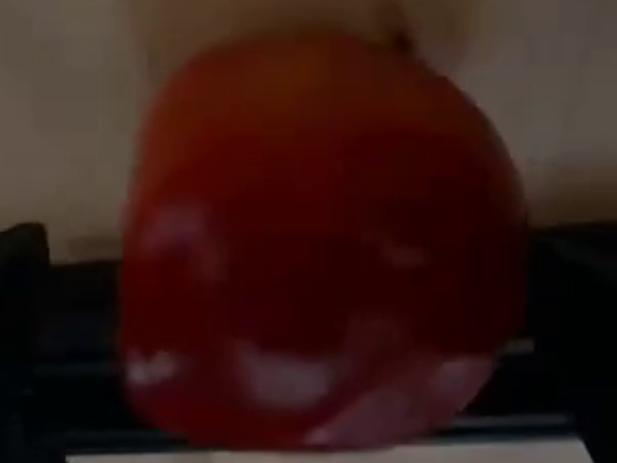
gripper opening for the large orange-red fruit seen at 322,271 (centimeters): 5.8
